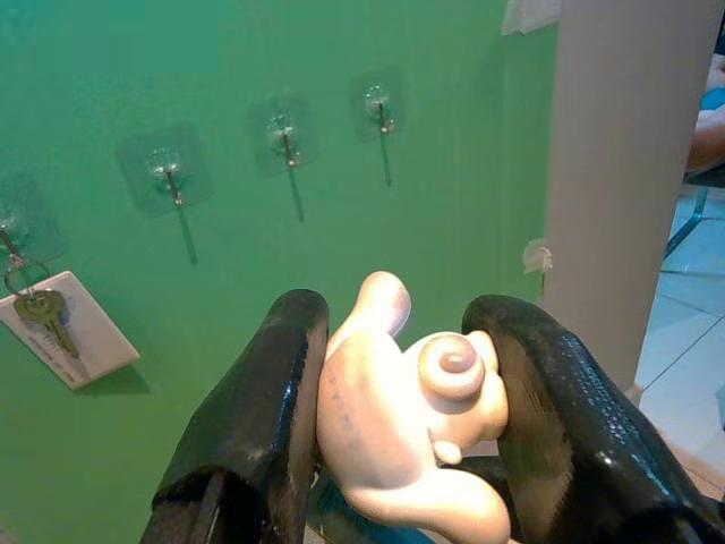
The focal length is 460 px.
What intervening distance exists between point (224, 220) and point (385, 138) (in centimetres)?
15.6

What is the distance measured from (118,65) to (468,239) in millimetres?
361

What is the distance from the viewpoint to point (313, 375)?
77 mm

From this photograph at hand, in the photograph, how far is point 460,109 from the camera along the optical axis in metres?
0.44

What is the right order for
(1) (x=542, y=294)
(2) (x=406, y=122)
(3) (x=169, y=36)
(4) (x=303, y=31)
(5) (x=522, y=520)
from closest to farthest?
(5) (x=522, y=520), (3) (x=169, y=36), (4) (x=303, y=31), (2) (x=406, y=122), (1) (x=542, y=294)

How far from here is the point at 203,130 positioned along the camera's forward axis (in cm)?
31.3

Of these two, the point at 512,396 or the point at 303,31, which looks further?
the point at 303,31

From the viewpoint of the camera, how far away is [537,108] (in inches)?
19.76

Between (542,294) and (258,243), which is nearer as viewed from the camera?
(258,243)

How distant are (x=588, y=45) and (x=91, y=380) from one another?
0.59m

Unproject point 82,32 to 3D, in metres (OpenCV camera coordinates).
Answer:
(-0.159, -0.134, 0.259)

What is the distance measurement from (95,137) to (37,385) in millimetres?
168

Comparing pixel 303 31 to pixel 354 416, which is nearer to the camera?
pixel 354 416

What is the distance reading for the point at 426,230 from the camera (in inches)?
18.31

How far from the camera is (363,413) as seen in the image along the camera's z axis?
0.07 metres

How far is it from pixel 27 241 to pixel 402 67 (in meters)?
0.30

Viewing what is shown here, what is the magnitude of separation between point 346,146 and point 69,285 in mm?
223

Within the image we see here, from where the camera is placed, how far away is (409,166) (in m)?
0.42

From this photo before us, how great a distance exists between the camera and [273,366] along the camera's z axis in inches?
2.68

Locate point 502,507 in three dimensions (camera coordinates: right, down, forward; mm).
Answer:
(22, 38, 73)

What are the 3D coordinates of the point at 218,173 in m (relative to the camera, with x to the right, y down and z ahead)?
(-0.105, -0.068, 0.328)

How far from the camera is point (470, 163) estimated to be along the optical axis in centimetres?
46.9

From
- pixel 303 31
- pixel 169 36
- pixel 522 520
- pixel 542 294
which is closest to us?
pixel 522 520
